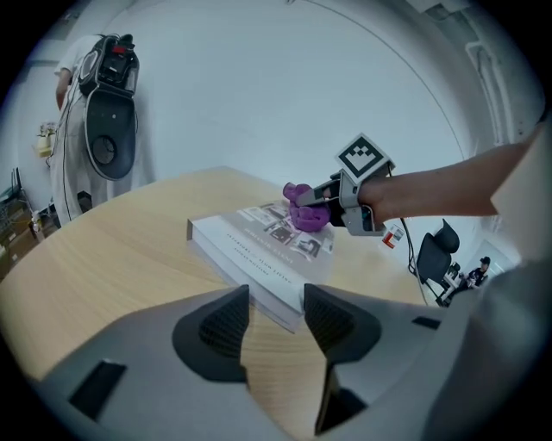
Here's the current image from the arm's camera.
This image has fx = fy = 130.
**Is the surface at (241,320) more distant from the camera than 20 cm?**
No.

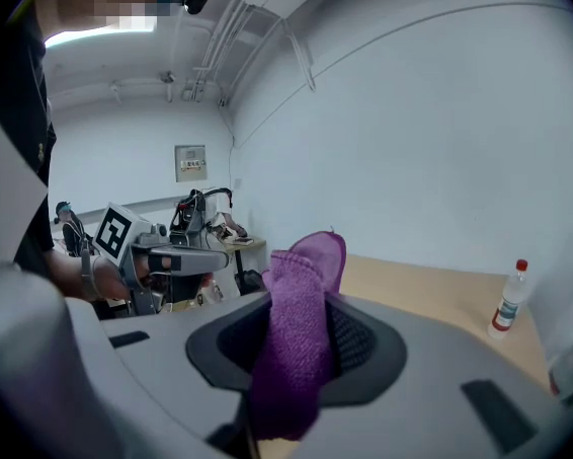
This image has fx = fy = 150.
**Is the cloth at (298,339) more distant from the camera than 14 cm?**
No.

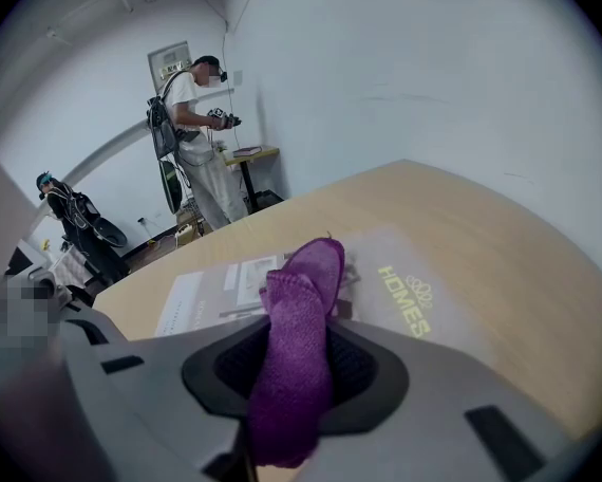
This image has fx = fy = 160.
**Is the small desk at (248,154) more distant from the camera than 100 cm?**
Yes.

